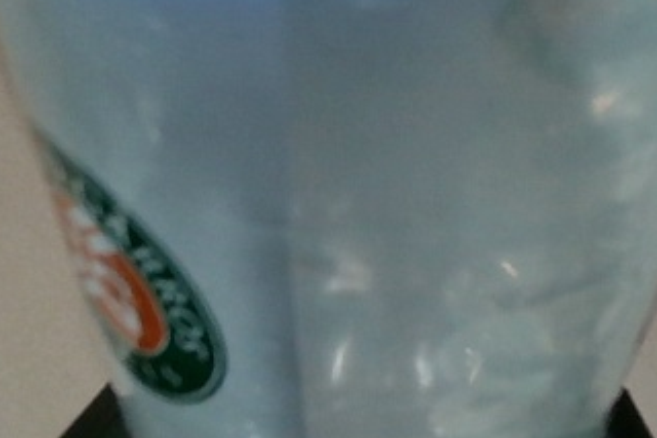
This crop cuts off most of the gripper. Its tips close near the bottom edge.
claw alignment to the tube at [372, 107]: 0.6 cm right; 7.3 cm up
range to the tube at [372, 107]: 7.0 cm
